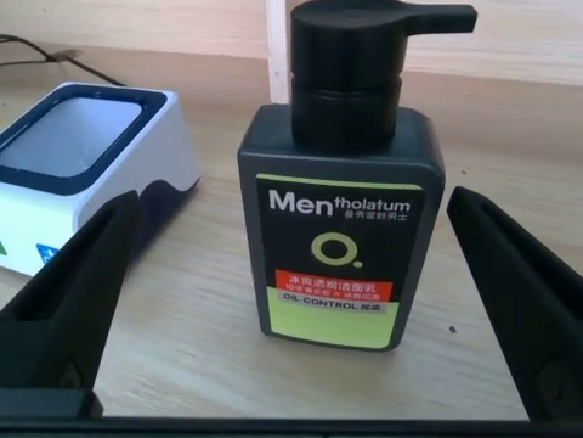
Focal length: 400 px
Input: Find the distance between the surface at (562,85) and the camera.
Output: 36.1 centimeters
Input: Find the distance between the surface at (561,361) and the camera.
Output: 7.7 centimeters
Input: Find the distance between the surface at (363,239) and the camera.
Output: 13.2 centimeters
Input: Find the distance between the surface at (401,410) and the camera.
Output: 16.0 centimeters
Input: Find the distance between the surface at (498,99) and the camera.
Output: 35.2 centimeters
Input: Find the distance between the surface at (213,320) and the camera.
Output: 19.4 centimeters
